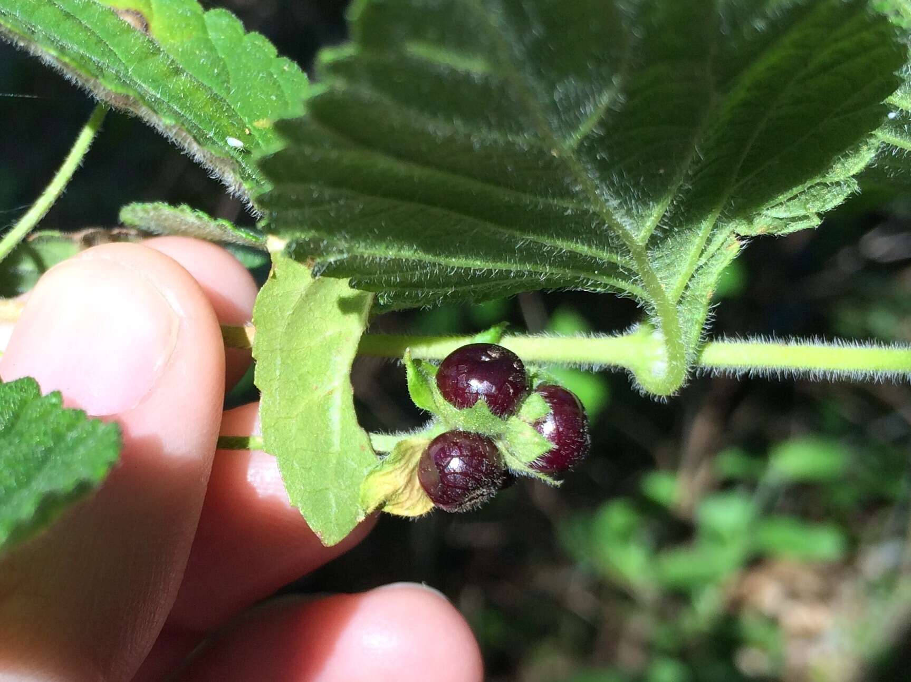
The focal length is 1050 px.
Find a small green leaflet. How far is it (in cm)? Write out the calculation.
Pixel: (313, 393)
Edge pixels: (297, 262), (333, 544)
Span in pixels = √((333 - 297)² + (544 - 262)²) = 284 px
Physical span ≈ 2.4 cm
Distance from the camera = focal length · physical span / span in pixels = 1050 · 2.4 / 284 = 8.9 cm
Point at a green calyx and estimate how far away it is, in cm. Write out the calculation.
Pixel: (483, 419)
Edge pixels: (406, 373), (547, 450)
Span in pixels = √((547 - 406)² + (450 - 373)²) = 161 px
Physical span ≈ 1.4 cm
Distance from the camera = focal length · physical span / span in pixels = 1050 · 1.4 / 161 = 9.1 cm
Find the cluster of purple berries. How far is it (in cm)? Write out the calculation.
Pixel: (478, 454)
Edge pixels: (427, 493), (546, 383)
Span in pixels = √((546 - 427)² + (493 - 383)²) = 162 px
Physical span ≈ 1.3 cm
Distance from the camera = focal length · physical span / span in pixels = 1050 · 1.3 / 162 = 8.4 cm
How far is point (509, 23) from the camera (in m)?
0.063
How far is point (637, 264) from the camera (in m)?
0.087
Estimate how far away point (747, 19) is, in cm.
6.7
